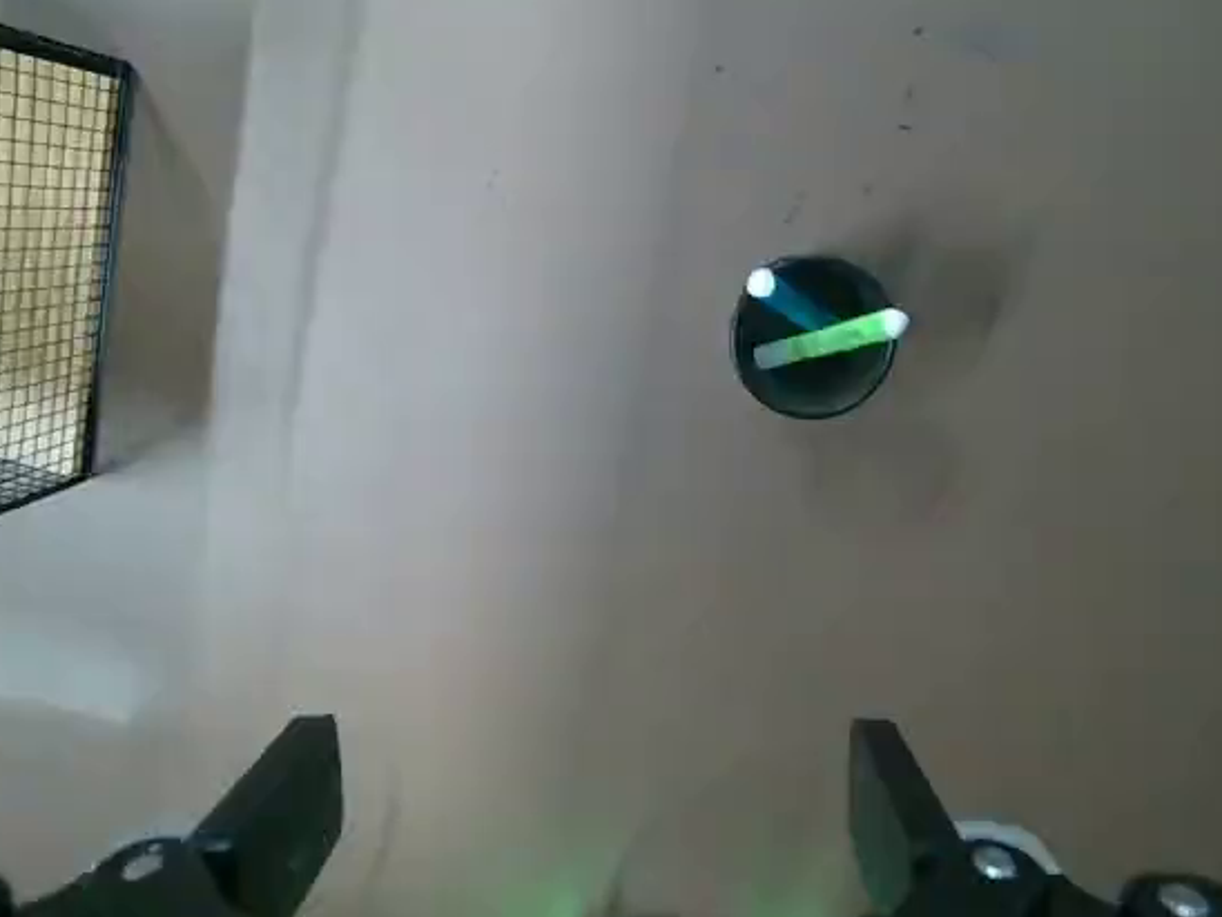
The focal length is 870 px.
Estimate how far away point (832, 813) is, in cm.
64.2
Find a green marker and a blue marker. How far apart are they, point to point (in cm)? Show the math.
Green marker: pixel (875, 329), depth ≈ 45.4 cm
Blue marker: pixel (765, 286), depth ≈ 44.9 cm
Gap in the image plane ≈ 6.2 cm
Depth gap = 45.4 - 44.9 = 0.5 cm
Total distance = sqrt(gap in the image plane^2 + depth gap^2) = sqrt(6.2^2 + 0.5^2) = 6.2 cm
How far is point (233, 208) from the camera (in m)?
0.581
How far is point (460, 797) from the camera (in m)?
0.669
